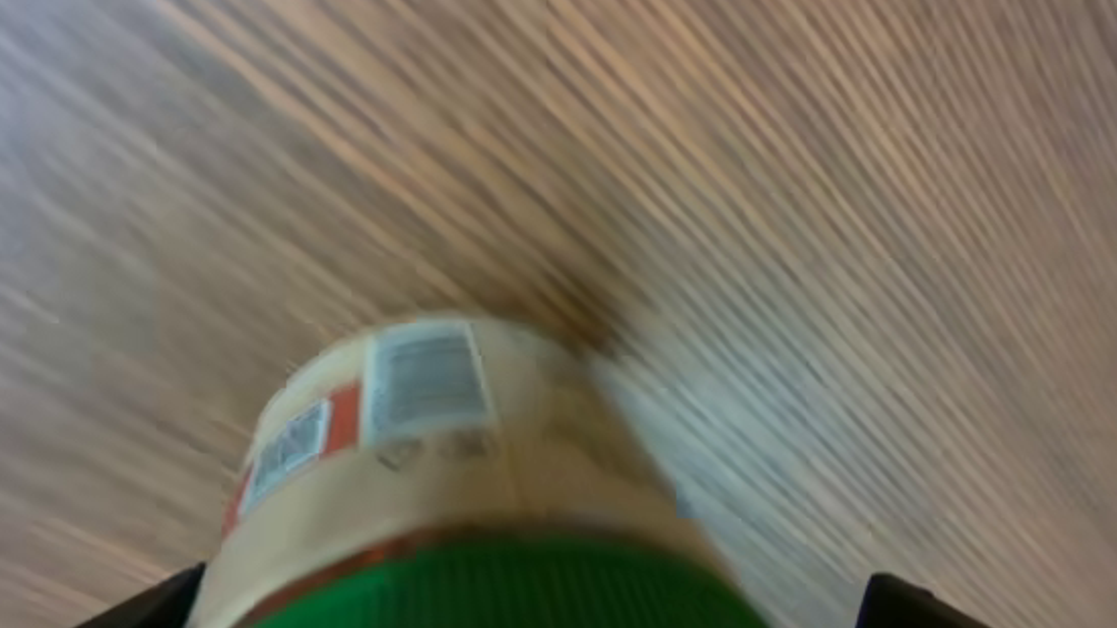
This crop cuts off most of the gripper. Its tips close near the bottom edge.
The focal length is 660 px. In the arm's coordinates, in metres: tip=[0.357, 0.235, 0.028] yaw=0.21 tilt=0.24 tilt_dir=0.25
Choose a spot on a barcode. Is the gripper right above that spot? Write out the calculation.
Barcode: pixel (421, 381)
Going straight down, the gripper lands at: (495, 468)
Error right in the image ≈ -0.014 m
Error up in the image ≈ 0.032 m
Image right, in the arm's axes = (cos(yaw), sin(yaw)) = (cos(0.21), sin(0.21)) = (0.978, 0.208)
Image up, in the arm's axes = (-sin(yaw), cos(yaw)) = (-0.208, 0.978)
Move = error right × image right + error up × image up = -0.014 × (0.978, 0.208) + 0.032 × (-0.208, 0.978) = (-0.020, 0.028) m
Goal = tip + move = (0.357, 0.235) + (-0.020, 0.028) = (0.337, 0.263) m
Length of the move = √((-0.020)² + 0.028²) = 0.034 m
Lined up (within 0.02 m)? 0.034 ≥ 0.02, so no
